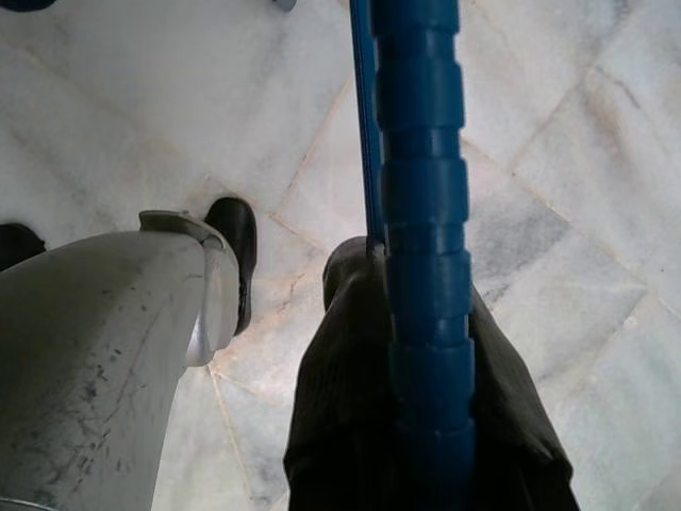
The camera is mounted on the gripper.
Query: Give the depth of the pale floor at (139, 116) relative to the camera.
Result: 576 mm.
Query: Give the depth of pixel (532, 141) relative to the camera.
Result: 648 mm.
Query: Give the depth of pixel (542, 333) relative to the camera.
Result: 696 mm.
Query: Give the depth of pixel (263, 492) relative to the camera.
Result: 658 mm.
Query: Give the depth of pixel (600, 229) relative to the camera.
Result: 684 mm.
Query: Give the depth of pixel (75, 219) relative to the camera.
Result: 582 mm.
